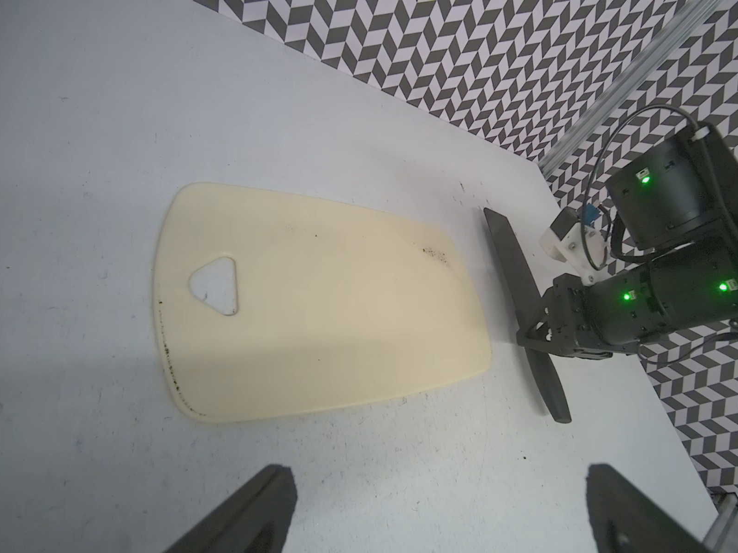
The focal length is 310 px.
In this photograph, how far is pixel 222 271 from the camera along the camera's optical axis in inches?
10.23

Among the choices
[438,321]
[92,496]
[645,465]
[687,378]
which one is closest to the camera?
[92,496]

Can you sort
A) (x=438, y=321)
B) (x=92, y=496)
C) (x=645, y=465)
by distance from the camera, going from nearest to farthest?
(x=92, y=496) → (x=438, y=321) → (x=645, y=465)

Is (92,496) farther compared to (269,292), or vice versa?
(269,292)

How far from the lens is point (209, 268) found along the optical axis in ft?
0.84

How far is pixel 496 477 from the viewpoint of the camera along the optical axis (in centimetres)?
27.8

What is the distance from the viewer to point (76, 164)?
0.25 m

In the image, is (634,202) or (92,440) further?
(634,202)

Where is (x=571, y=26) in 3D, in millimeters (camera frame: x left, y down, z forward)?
(-367, -424, 525)

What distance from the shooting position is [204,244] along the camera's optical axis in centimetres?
26.4

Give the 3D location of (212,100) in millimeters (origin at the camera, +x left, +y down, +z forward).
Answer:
(162, -173, 352)

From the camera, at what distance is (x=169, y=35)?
372 mm

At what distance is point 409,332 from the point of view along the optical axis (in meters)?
0.31

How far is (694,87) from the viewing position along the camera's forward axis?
532 mm

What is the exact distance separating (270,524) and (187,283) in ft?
0.65

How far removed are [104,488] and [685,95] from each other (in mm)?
954

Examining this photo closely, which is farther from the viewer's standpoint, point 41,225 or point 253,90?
point 253,90

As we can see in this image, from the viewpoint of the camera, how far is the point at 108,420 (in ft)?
0.62

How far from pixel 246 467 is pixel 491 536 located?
0.21 metres

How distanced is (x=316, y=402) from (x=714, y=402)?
0.71 meters

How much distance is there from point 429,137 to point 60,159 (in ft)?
1.61

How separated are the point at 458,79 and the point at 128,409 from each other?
25.36 inches

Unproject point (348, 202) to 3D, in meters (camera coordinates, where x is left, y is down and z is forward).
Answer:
(0.021, -0.081, 0.370)
